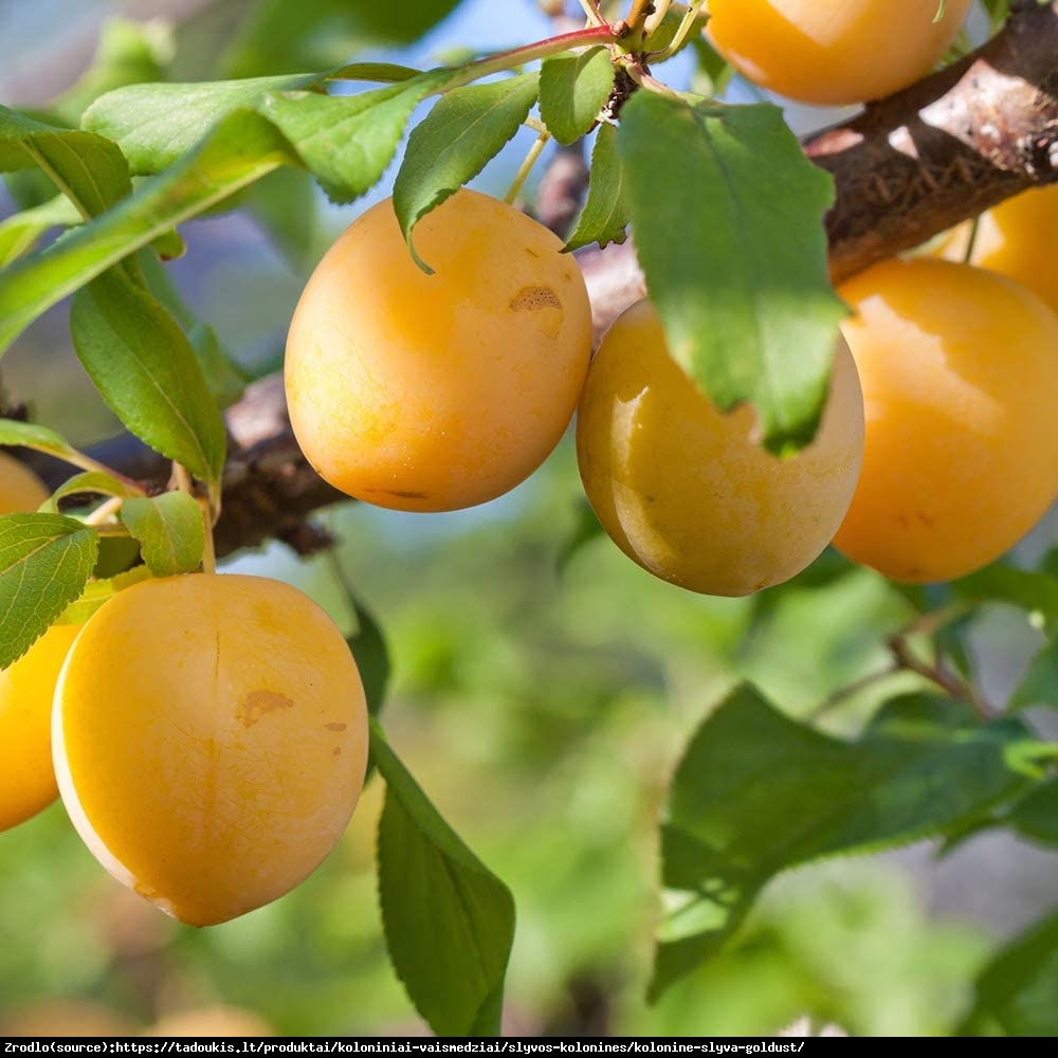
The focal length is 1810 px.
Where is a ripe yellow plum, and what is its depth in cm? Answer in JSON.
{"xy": [211, 742], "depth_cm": 20.4}
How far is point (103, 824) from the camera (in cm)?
20.9
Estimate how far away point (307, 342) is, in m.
0.210
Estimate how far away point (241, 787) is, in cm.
20.5
